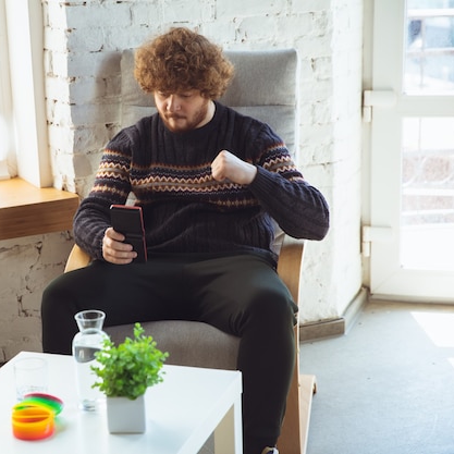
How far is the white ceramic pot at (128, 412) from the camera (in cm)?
165.2
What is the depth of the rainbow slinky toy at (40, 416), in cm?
167.8
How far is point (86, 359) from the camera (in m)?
1.771
